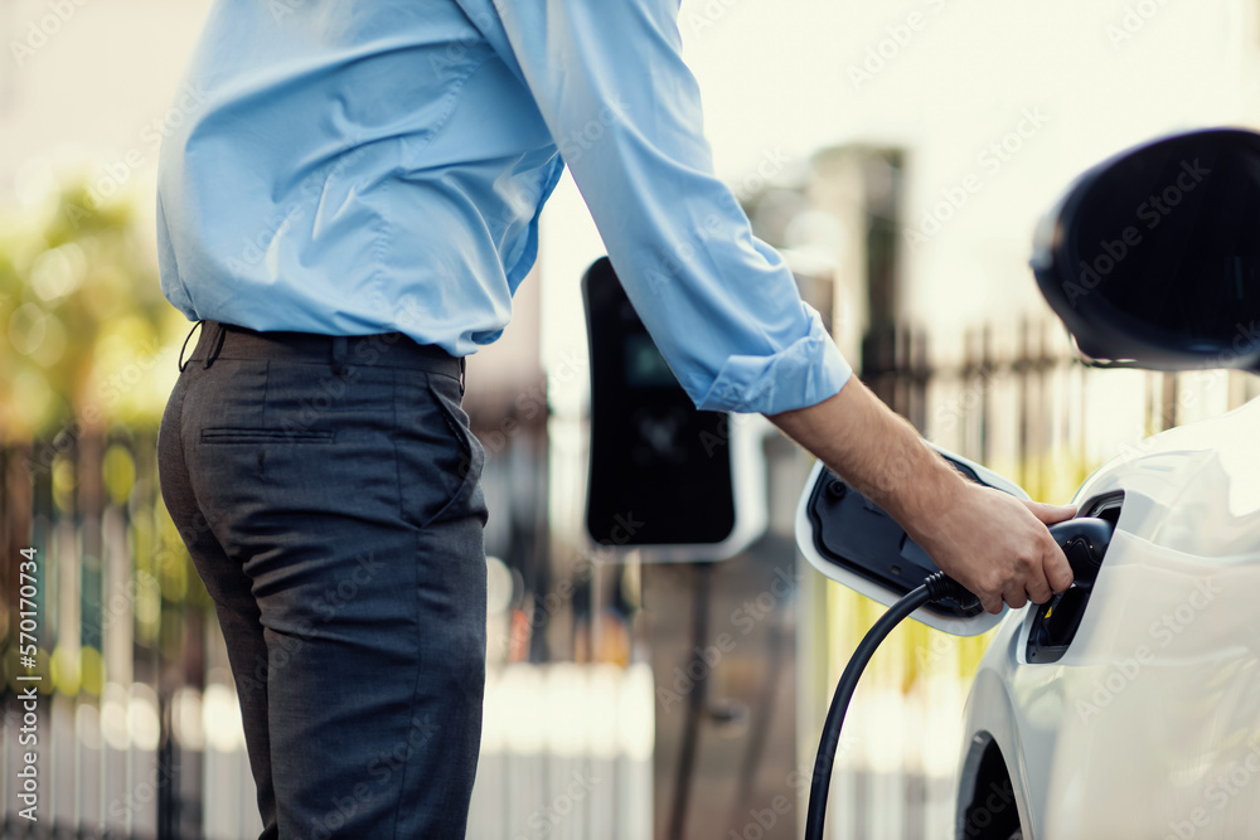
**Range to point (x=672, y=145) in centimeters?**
148 cm.

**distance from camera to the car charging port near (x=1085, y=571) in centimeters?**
155 cm.

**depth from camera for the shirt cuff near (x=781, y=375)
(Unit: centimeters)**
147 cm.

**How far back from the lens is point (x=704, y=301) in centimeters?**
147 cm.

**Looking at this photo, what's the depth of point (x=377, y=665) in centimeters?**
147 cm.

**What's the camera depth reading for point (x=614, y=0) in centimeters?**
146 cm.

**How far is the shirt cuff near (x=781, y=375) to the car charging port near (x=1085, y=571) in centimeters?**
34 cm.

